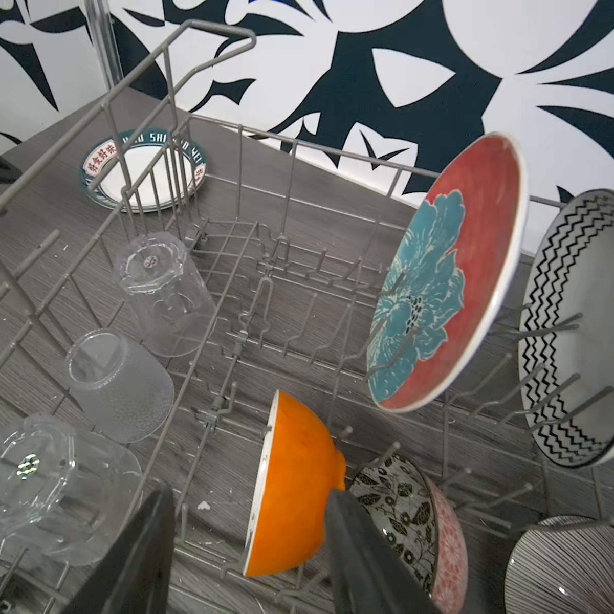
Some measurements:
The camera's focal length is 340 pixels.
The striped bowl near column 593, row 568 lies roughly 12 inches from the fingertips.
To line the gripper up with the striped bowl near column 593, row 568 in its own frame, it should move 9 inches to the right and 7 inches down.
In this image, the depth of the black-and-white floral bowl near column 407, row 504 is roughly 9 inches.
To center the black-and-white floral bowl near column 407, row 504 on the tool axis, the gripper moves 4 inches to the right and 5 inches down.
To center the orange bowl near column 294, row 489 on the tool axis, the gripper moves 1 inch to the right and 4 inches down.
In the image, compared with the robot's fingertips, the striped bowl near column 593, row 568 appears lower.
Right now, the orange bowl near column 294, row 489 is 5 inches from the gripper tips.
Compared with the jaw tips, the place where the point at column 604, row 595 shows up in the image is lower.
